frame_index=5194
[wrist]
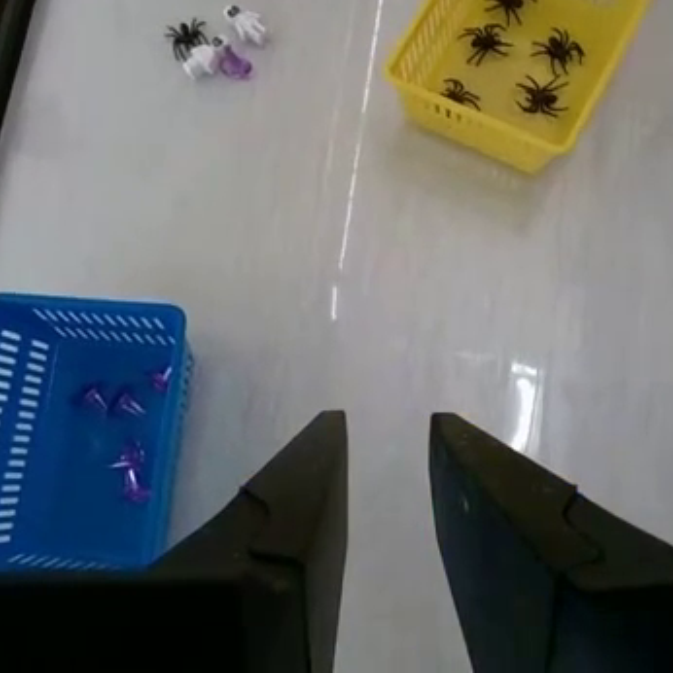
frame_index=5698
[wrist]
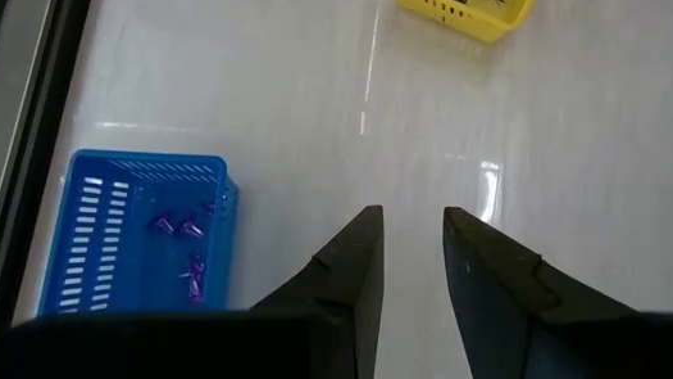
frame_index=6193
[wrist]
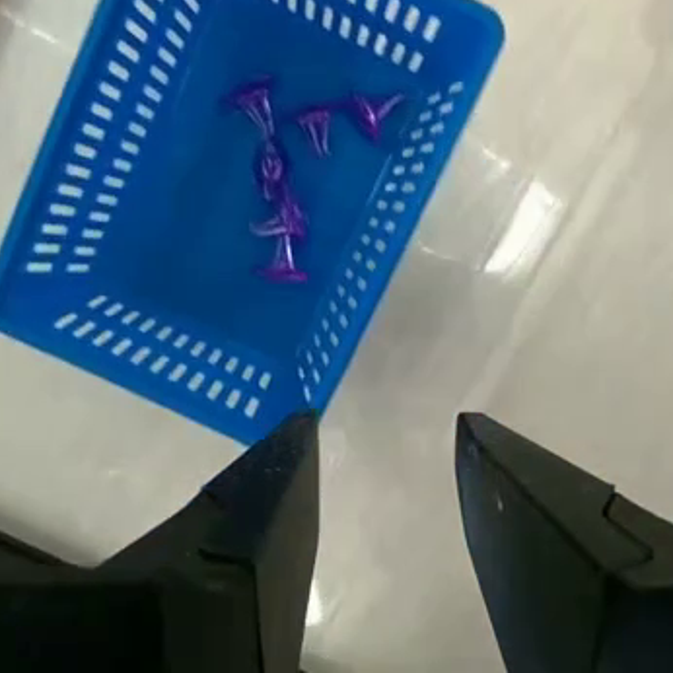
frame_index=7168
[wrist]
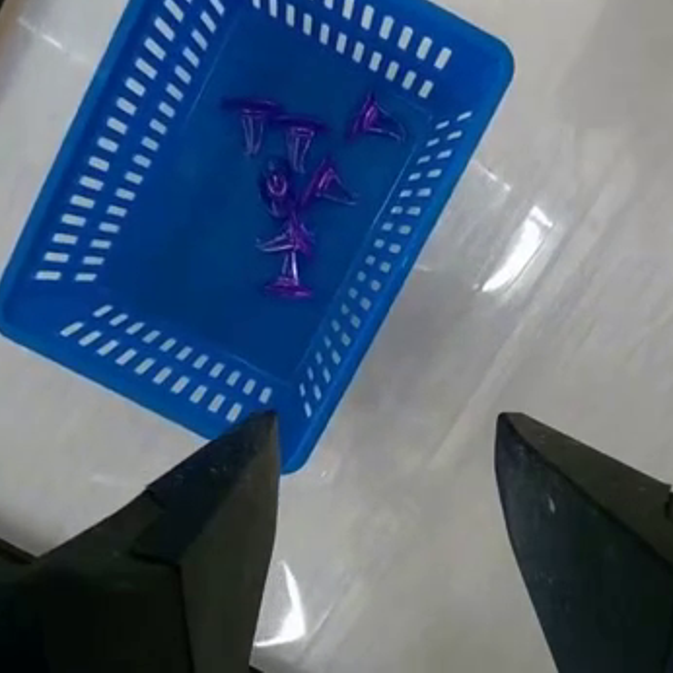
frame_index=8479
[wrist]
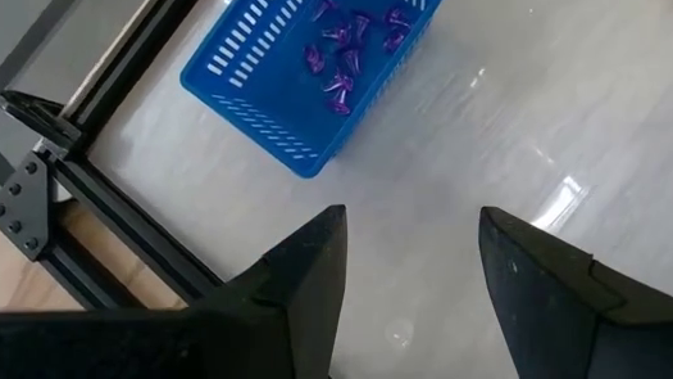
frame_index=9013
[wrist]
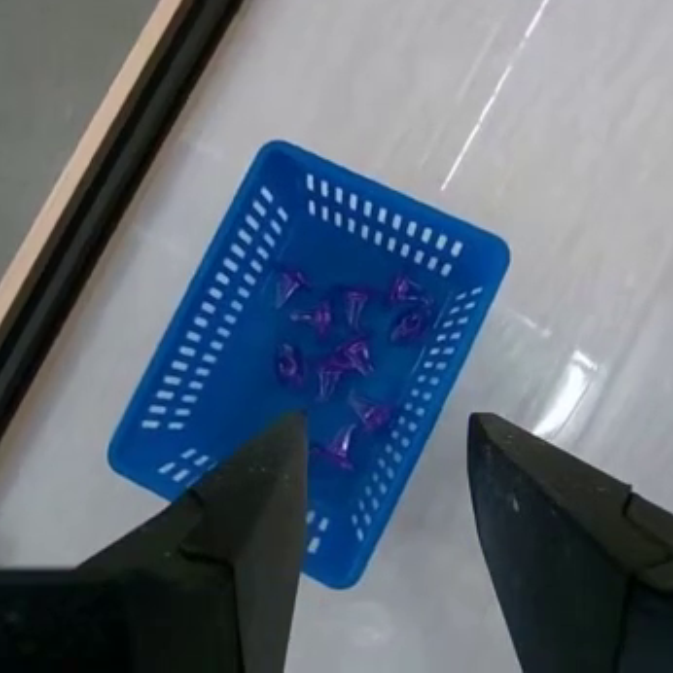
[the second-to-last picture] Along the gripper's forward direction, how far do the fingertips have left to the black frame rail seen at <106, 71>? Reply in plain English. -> The black frame rail seen at <106, 71> is 9.1 in ahead.
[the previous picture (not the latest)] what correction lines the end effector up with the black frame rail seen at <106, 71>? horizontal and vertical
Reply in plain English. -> About 8.9 in to the left and 0.2 in up.
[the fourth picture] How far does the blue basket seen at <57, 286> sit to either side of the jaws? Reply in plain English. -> About 4.2 in to the left, I think.
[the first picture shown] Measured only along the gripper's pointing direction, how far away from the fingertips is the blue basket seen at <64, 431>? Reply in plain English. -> 9.1 in forward.
